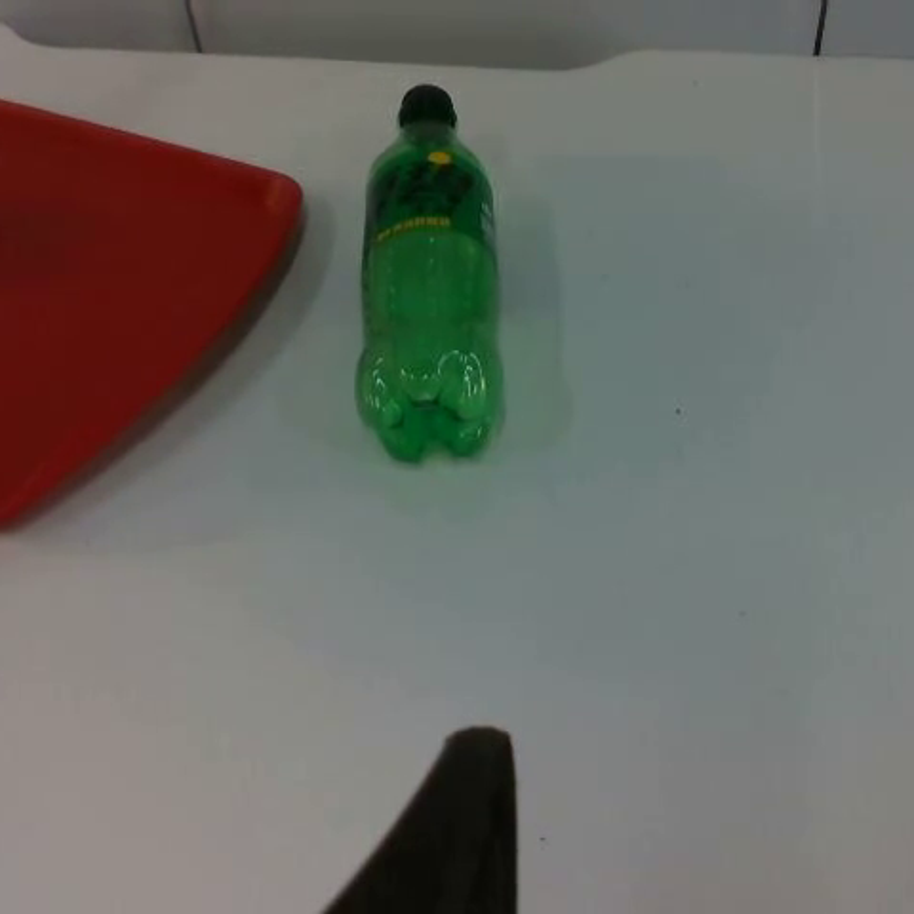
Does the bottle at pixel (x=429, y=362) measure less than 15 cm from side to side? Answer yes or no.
yes
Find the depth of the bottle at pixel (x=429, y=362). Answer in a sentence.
Relative to the camera, the bottle at pixel (x=429, y=362) sits at a depth of 47.9 cm.
